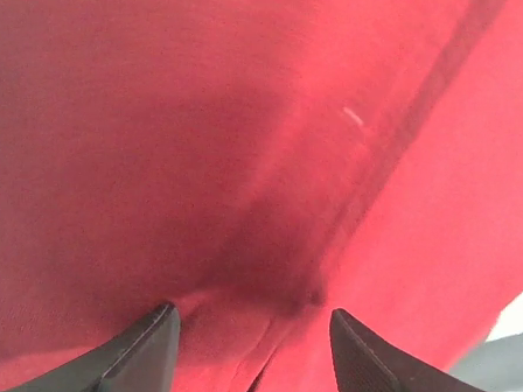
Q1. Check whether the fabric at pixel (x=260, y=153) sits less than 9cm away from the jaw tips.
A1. yep

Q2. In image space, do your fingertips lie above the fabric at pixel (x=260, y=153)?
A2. nope

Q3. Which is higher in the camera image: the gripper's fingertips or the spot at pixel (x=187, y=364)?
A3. the gripper's fingertips

